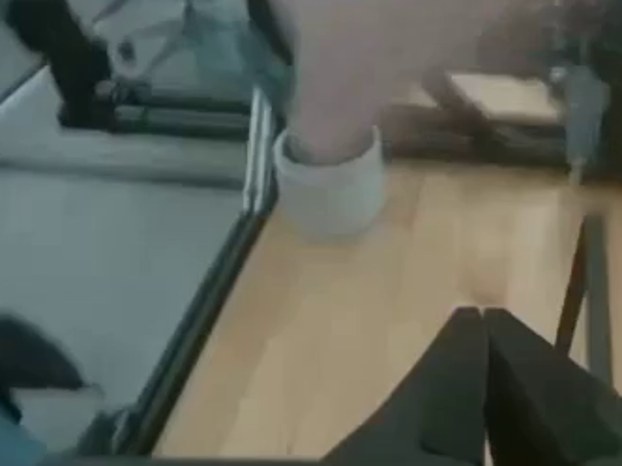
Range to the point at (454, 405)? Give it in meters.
~0.068 meters
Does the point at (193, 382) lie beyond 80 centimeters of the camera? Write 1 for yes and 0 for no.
0
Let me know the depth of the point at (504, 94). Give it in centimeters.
~69.9 centimeters
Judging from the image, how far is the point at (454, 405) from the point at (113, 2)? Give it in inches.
~123.8 inches
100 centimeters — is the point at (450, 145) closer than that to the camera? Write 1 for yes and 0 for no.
1
